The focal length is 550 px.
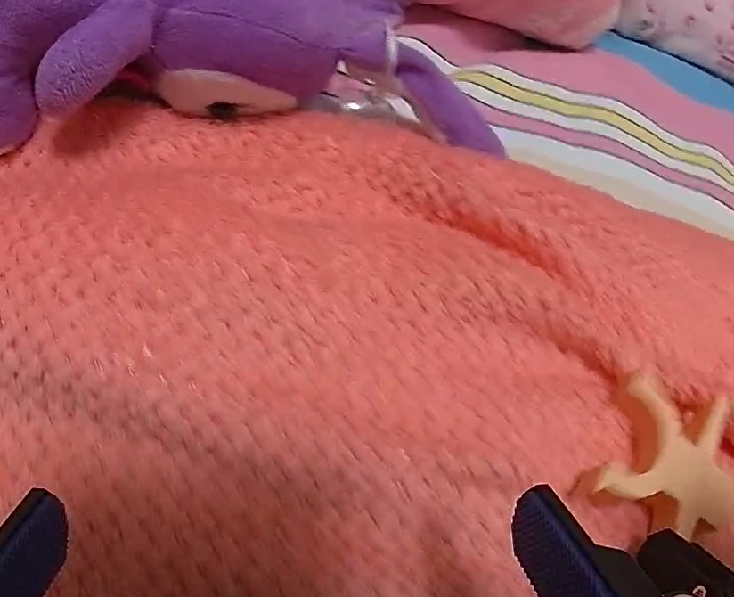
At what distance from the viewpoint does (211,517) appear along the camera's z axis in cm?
13.9

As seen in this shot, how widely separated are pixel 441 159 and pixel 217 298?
105 millimetres

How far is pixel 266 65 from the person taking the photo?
19.5cm

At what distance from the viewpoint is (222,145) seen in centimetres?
20.1

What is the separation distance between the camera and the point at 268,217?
185 mm

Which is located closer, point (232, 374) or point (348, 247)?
point (232, 374)

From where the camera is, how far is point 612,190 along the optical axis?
0.905ft

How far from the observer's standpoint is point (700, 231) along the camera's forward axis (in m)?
0.27

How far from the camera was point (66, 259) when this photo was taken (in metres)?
0.15

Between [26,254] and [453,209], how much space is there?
151 millimetres

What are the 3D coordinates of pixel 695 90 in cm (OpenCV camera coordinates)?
(30.0, -19.0, 40.9)

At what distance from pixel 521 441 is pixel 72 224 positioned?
16.1 cm

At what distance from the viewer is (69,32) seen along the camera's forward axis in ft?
0.48

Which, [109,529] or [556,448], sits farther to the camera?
[556,448]

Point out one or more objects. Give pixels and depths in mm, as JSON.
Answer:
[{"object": "purple plush toy", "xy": [144, 27], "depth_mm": 161}, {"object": "striped bedsheet", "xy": [705, 143], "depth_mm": 366}]

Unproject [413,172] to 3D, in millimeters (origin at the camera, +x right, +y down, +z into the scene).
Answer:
(19, -49, 210)

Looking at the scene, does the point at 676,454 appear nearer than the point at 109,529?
No

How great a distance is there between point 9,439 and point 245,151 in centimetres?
13.2
